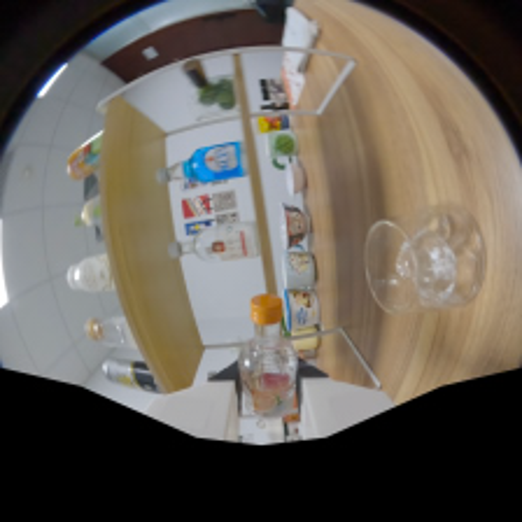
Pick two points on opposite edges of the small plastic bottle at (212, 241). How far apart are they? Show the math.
Real size ≈ 3.6 cm
Edge pixels: (210, 226), (215, 260)
Size in the image = sqrt((215 - 210)^2 + (260 - 226)^2) = 34 px
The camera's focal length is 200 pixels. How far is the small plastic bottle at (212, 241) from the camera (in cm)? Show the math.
Distance from the camera = focal length * real size / size in the image = 200 * 3.6 / 34 = 21.2 cm
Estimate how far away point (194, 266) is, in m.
2.11
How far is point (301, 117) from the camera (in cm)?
44.9
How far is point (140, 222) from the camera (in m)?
0.25
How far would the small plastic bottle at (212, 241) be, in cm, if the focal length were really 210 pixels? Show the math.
Distance from the camera = focal length * real size / size in the image = 210 * 3.6 / 34 = 22.2 cm
